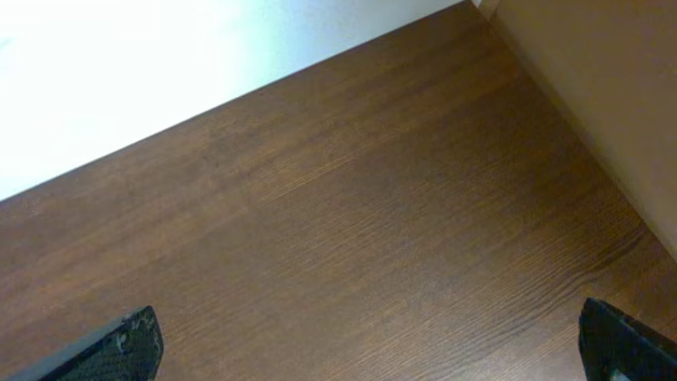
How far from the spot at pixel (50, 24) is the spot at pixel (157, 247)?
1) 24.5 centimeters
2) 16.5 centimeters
1

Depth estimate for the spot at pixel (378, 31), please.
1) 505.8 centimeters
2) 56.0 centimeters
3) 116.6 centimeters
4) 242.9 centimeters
2

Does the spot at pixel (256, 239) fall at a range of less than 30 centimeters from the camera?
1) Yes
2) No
2

